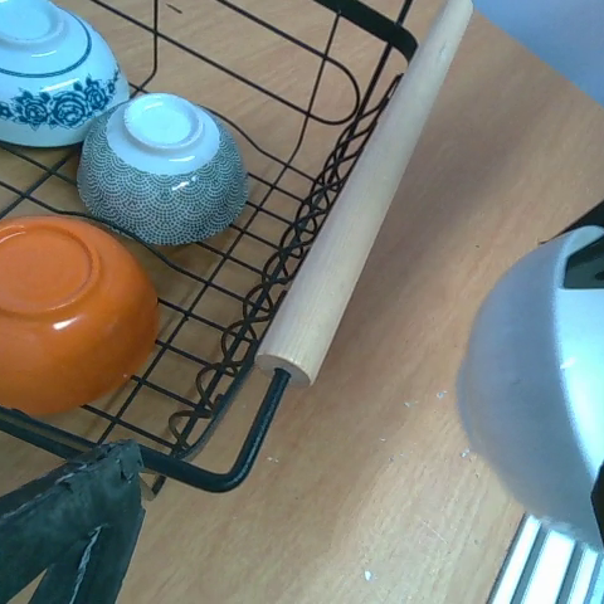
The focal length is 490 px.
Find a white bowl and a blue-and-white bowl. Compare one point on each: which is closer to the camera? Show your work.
White bowl: pixel (597, 345), depth ≈ 21.5 cm
Blue-and-white bowl: pixel (162, 175), depth ≈ 31.1 cm
Depths: 21.5 < 31.1
Answer: white bowl
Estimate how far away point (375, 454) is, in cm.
33.6
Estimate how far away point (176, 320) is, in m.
0.332
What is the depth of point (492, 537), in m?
0.335
